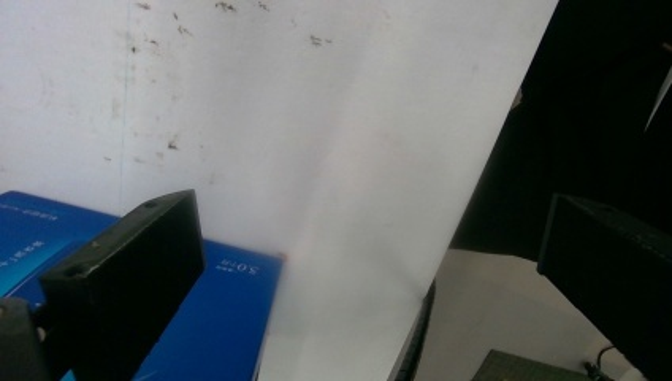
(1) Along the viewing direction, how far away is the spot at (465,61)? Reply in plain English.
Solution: In this image, the depth of the spot at (465,61) is roughly 258 mm.
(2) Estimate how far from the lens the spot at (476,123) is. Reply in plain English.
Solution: The camera depth at the spot at (476,123) is 274 mm.
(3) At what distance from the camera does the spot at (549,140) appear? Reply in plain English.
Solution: Along the camera's viewing axis, the spot at (549,140) is 403 mm out.
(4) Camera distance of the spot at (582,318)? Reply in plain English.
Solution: The camera depth at the spot at (582,318) is 1130 mm.
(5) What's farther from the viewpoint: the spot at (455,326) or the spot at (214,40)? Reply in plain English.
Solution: Depth comparison of the spot at (455,326) and the spot at (214,40): the farther is the spot at (455,326).
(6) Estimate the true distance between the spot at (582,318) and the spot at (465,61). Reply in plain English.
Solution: The straight-line distance between the spot at (582,318) and the spot at (465,61) is 1249 mm.
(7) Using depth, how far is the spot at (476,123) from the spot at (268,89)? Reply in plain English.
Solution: The spot at (476,123) and the spot at (268,89) sit about 166 mm from each other.
